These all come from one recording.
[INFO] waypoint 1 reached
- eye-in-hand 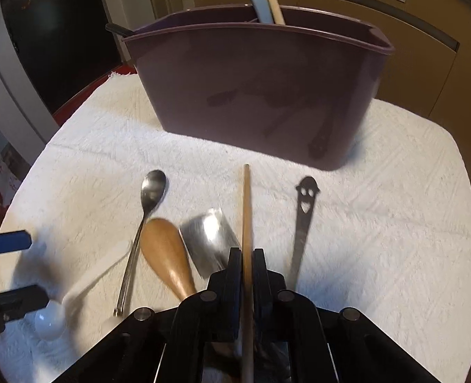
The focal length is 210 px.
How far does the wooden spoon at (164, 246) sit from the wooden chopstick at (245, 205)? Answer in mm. 63 millimetres.
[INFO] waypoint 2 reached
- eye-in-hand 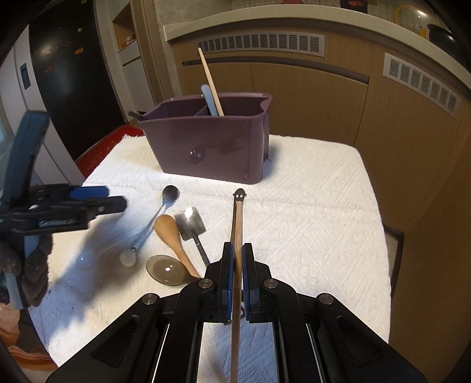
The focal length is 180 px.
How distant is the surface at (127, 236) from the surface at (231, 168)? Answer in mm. 178 millimetres.
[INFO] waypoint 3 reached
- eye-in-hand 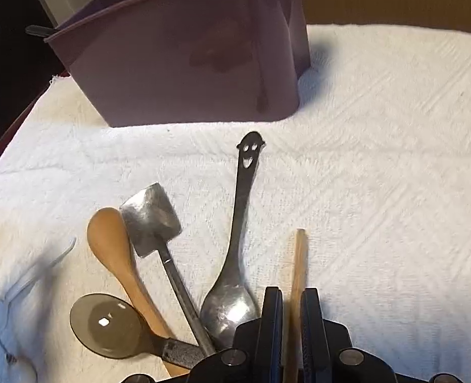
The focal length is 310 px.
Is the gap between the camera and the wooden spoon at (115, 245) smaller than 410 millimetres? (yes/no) Yes.
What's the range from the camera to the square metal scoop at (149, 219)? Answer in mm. 186 millimetres.
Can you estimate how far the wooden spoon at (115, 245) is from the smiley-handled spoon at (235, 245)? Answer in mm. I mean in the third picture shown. 78 millimetres.
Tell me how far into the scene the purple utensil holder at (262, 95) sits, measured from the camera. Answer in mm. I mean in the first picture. 125 millimetres.
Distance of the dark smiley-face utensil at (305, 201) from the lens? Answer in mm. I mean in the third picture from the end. 146 millimetres.
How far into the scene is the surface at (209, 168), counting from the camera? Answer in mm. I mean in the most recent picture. 198 millimetres.
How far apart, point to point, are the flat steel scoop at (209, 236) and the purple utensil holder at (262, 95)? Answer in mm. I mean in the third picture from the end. 98 millimetres.
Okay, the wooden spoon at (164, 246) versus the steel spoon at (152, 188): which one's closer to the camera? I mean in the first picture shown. The wooden spoon.
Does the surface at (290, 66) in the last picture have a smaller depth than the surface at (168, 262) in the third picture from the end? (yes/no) No.
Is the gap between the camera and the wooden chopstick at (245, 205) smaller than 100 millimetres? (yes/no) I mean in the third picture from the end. No.
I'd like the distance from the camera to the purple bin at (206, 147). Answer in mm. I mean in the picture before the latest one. 232 millimetres.
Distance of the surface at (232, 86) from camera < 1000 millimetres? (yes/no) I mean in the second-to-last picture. Yes.
